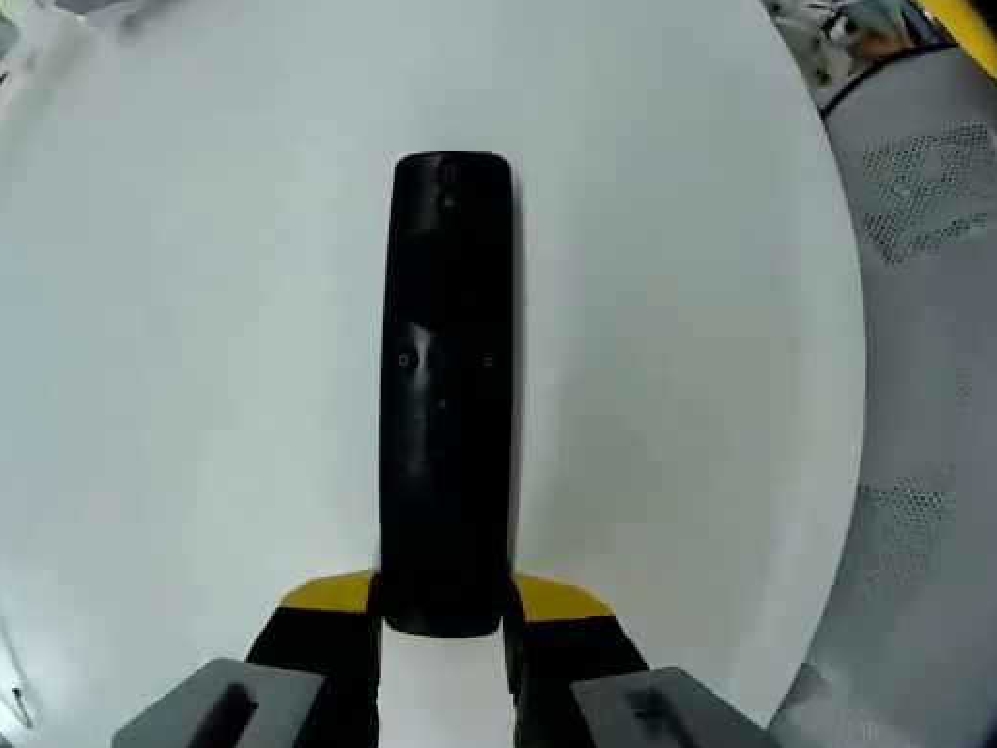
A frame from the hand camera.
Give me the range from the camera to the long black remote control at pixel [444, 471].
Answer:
0.109 metres or so.
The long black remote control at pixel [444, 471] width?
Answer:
Something like 0.036 metres.
